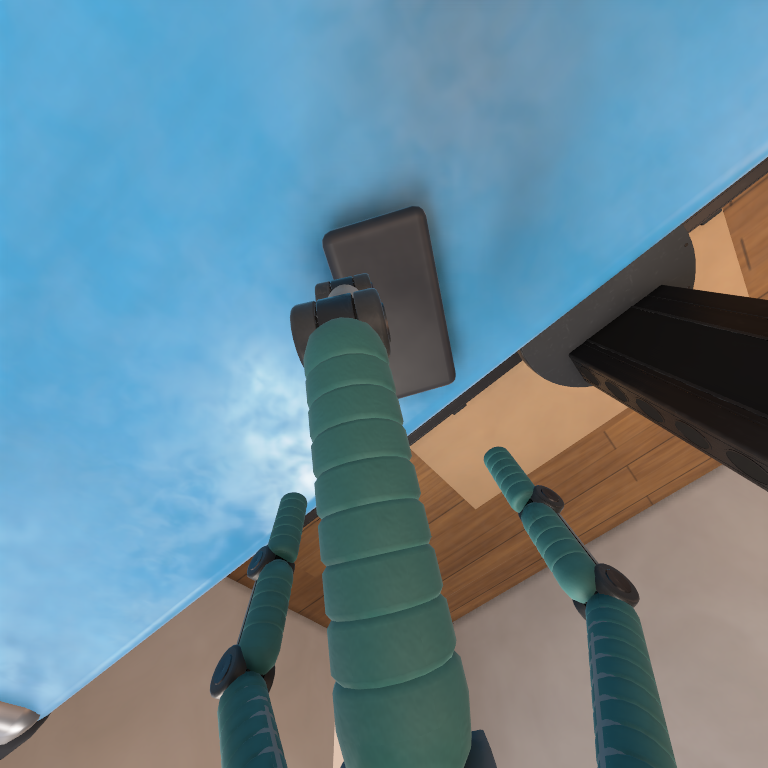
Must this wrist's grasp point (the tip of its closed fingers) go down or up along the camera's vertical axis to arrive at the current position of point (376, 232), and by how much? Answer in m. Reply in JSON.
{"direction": "up", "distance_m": 0.120}

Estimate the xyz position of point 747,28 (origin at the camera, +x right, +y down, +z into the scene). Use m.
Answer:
(0.220, -0.216, 0.190)

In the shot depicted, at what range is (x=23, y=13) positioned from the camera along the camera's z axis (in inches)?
6.36

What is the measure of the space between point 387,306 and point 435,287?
3.5cm

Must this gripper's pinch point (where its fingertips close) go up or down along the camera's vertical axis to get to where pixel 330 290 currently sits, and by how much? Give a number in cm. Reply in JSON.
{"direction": "up", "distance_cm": 5.5}

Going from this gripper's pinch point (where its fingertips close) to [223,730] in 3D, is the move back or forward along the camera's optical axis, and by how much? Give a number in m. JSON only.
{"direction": "back", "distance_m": 0.078}

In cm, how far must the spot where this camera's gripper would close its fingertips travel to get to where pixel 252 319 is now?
13.7

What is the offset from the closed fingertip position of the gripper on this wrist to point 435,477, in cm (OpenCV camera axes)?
(20.7, 34.9, 107.9)

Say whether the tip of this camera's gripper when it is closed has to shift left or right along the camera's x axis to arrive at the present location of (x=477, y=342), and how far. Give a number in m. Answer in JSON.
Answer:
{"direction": "right", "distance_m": 0.078}

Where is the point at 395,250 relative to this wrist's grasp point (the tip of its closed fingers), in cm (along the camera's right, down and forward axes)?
(0.8, -11.1, 2.7)

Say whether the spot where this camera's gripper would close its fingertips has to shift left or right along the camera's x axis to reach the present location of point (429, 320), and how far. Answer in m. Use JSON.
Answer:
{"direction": "right", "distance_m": 0.033}

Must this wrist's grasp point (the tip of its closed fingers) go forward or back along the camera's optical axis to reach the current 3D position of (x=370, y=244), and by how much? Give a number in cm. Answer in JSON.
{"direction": "forward", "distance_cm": 2.4}

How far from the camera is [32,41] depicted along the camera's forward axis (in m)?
0.166

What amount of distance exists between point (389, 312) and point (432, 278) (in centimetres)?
3.7

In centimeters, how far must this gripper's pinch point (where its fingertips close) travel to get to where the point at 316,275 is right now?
12.6

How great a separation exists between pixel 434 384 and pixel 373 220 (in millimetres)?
122

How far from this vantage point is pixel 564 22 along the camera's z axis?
18.1 cm

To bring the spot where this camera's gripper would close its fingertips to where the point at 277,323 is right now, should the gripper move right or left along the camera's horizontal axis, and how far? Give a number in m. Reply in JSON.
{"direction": "left", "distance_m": 0.080}

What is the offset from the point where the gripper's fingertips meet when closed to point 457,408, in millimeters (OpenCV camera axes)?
(255, 59, 908)

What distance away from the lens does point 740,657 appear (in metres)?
1.008
